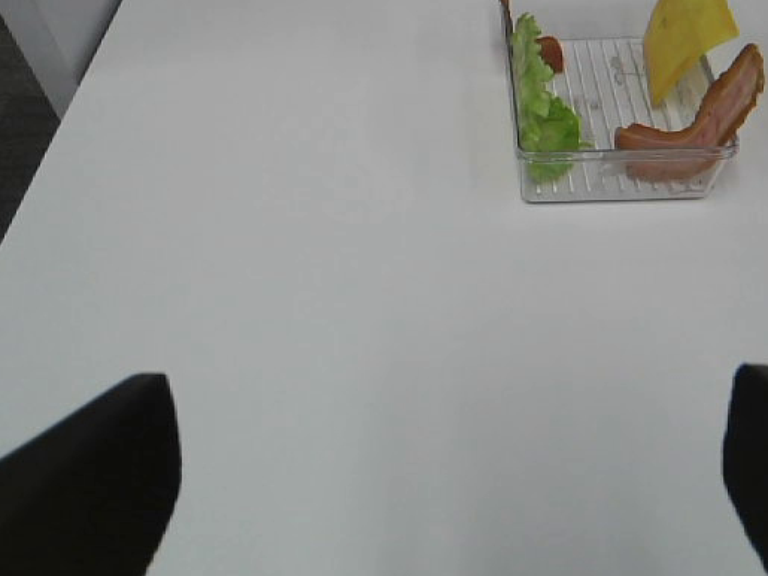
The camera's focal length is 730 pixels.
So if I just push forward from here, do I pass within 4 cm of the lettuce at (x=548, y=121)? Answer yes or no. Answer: No
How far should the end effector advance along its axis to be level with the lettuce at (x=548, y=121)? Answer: 0.368 m
